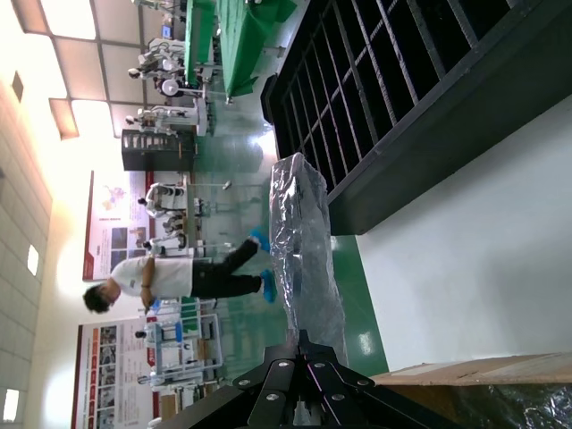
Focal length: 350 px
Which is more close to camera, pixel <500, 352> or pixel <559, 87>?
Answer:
pixel <559, 87>
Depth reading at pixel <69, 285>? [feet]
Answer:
24.2
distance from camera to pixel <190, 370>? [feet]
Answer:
21.4
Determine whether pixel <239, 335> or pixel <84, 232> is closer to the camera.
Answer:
pixel <239, 335>
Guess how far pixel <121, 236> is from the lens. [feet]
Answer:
26.5
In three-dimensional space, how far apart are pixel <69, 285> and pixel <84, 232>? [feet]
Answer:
3.9
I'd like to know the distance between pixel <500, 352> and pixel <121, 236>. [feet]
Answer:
28.4
